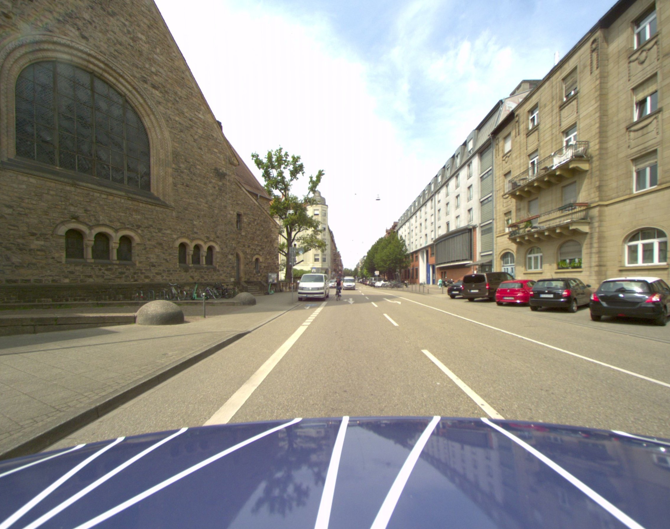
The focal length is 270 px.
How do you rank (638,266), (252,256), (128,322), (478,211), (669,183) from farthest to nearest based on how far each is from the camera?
(478,211)
(252,256)
(638,266)
(669,183)
(128,322)

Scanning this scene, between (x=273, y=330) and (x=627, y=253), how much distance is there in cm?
1840

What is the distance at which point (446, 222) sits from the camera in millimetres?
40009

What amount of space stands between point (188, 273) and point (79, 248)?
5.43m

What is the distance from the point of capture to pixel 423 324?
30.6ft

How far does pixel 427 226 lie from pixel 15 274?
49771 millimetres

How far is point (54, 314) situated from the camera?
10505mm

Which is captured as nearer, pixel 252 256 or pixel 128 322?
pixel 128 322

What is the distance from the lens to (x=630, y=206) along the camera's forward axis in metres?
13.4

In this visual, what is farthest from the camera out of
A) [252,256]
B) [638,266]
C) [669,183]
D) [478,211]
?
[478,211]

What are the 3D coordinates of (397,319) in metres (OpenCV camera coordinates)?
(2.52, 2.20, 10.47)

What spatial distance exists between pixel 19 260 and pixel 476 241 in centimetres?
3463

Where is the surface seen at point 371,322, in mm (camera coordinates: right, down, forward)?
(1395, 2190, 9929)

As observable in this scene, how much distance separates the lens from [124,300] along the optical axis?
48.9ft

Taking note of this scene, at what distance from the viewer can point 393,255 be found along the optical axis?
56.4m

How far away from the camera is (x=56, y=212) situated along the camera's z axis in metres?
13.0

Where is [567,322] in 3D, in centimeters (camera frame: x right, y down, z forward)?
(878, 220, 963)

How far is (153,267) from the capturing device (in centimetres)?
1635

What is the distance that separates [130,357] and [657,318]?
1411 centimetres

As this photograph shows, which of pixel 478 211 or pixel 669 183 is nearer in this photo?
pixel 669 183

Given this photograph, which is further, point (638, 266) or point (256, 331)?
point (638, 266)

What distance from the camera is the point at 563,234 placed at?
17.2 meters

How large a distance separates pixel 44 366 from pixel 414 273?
59867 millimetres
